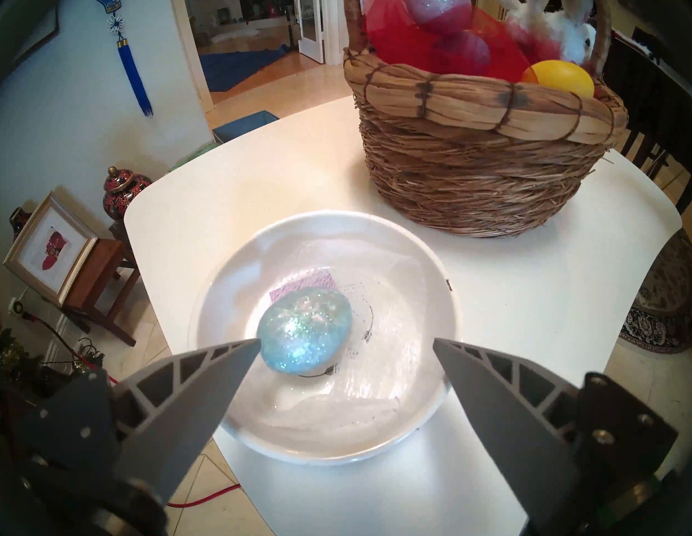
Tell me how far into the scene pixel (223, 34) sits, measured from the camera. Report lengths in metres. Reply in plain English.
Pixel (223, 34) lies at roughly 3.94 m from the camera.

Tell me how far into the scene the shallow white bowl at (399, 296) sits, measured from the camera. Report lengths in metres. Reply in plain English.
The shallow white bowl at (399, 296) lies at roughly 0.17 m from the camera.

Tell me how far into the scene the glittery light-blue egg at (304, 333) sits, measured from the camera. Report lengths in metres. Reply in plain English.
The glittery light-blue egg at (304, 333) lies at roughly 0.12 m from the camera.

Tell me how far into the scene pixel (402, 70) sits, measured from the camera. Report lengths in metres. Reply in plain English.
Pixel (402, 70) lies at roughly 0.14 m from the camera.

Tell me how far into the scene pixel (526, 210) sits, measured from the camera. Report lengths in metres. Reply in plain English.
Pixel (526, 210) lies at roughly 0.19 m from the camera.

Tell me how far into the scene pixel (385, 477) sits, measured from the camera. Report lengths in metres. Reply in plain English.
Pixel (385, 477) lies at roughly 0.13 m from the camera.

